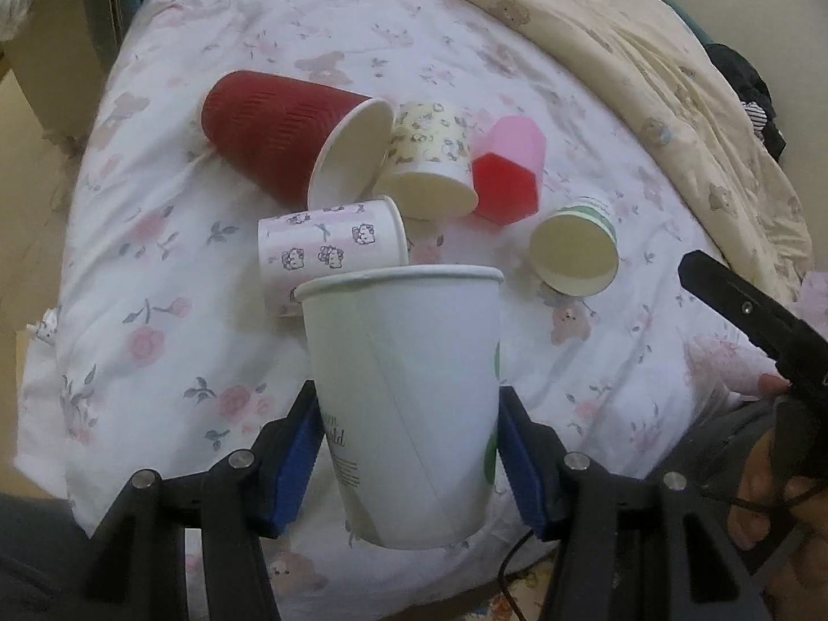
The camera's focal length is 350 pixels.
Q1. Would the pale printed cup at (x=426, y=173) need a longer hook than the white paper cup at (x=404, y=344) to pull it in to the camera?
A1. yes

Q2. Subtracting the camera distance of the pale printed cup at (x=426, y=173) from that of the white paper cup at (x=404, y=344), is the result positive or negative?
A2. negative

